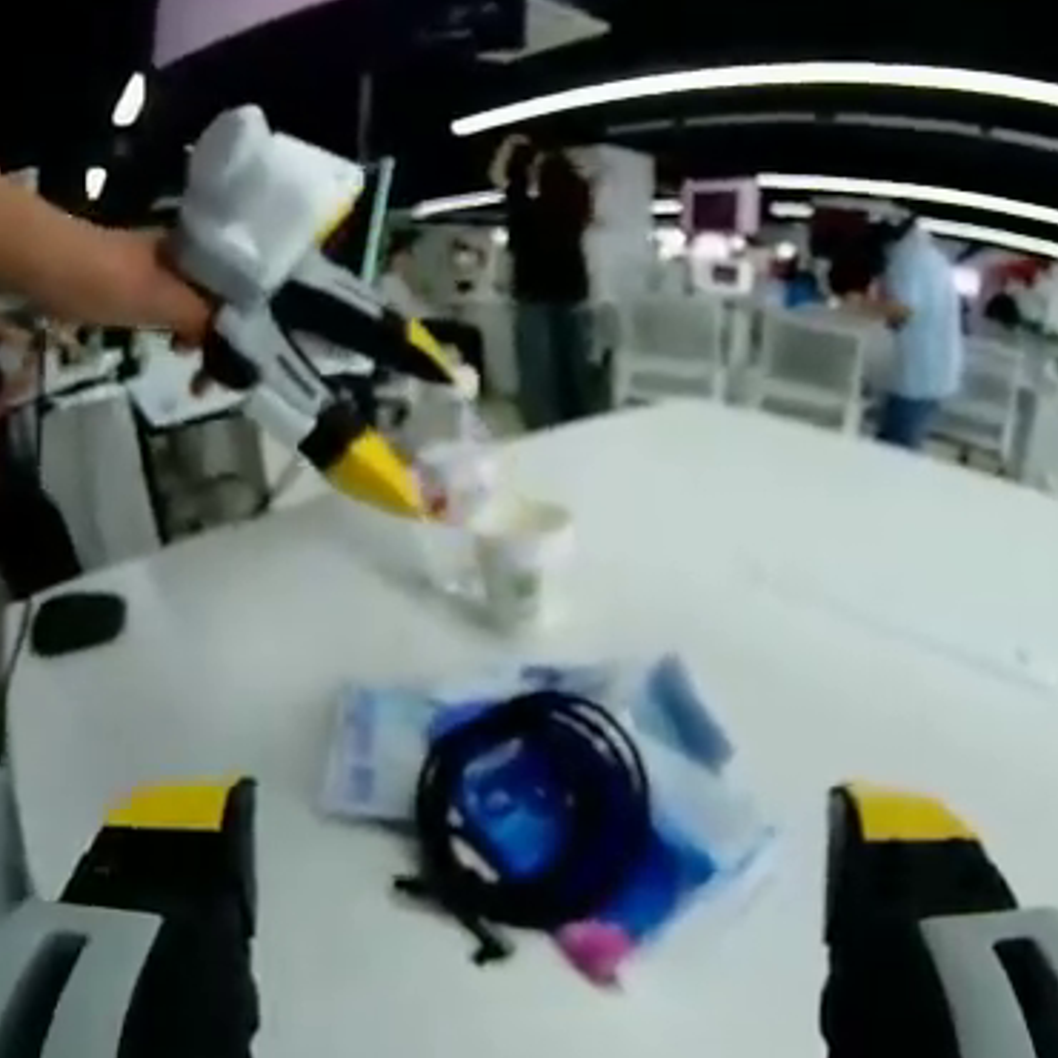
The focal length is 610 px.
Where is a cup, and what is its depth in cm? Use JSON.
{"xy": [513, 581], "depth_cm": 41.4}
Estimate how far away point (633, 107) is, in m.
4.592
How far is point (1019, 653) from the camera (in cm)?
37.1
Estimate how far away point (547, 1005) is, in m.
0.186
